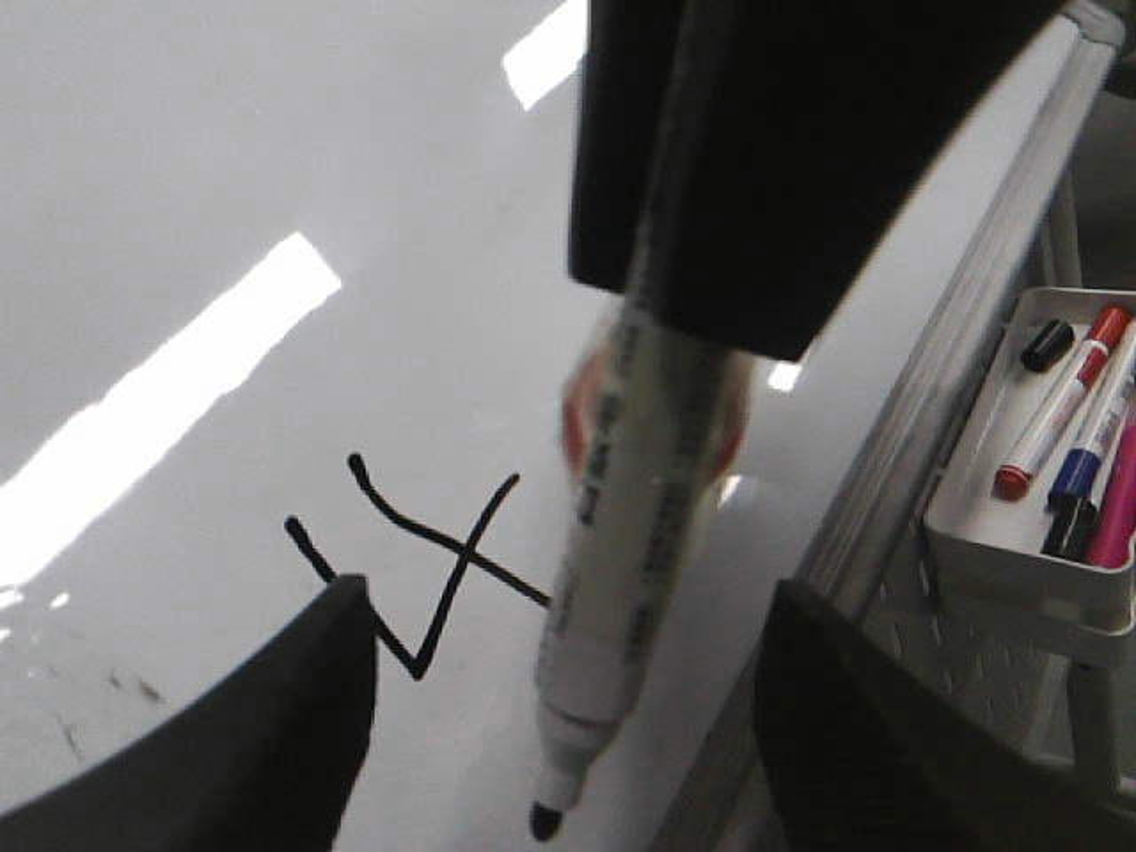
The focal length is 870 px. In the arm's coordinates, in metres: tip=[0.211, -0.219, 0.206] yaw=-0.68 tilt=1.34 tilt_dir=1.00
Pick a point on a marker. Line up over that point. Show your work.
Marker: pixel (631, 586)
Spot straight below the gripper: (586, 671)
Gap right in the picture: about 0.010 m
Gap up in the picture: about 0.005 m
Picture right, in the arm's axes = (cos(yaw), sin(yaw)) = (cos(-0.68), sin(-0.68)) = (0.778, -0.629)
Picture up, in the arm's axes = (-sin(yaw), cos(yaw)) = (0.629, 0.778)
Move = gap right * picture right + gap up * picture up = 0.010 * (0.778, -0.629) + 0.005 * (0.629, 0.778) = (0.011, -0.002) m
New position = tip + move = (0.211, -0.219) + (0.011, -0.002) = (0.222, -0.221) m
Distance to move = sqrt(0.011^2 + (-0.002)^2) = 0.011 m
Already lined up (within 0.02 m)? 0.011 < 0.02, so yes
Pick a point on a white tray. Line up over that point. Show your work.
White tray: pixel (987, 533)
Spot straight below the gripper: (586, 671)
Gap right in the picture: about 0.106 m
Gap up in the picture: about 0.230 m
Picture right, in the arm's axes = (cos(yaw), sin(yaw)) = (cos(-0.68), sin(-0.68)) = (0.778, -0.629)
Picture up, in the arm's axes = (-sin(yaw), cos(yaw)) = (0.629, 0.778)
Move = gap right * picture right + gap up * picture up = 0.106 * (0.778, -0.629) + 0.230 * (0.629, 0.778) = (0.227, 0.112) m
New position = tip + move = (0.211, -0.219) + (0.227, 0.112) = (0.438, -0.107) m
Distance to move = sqrt(0.227^2 + 0.112^2) = 0.253 m
Already lined up (within 0.02 m)? 0.253 >= 0.02, so no
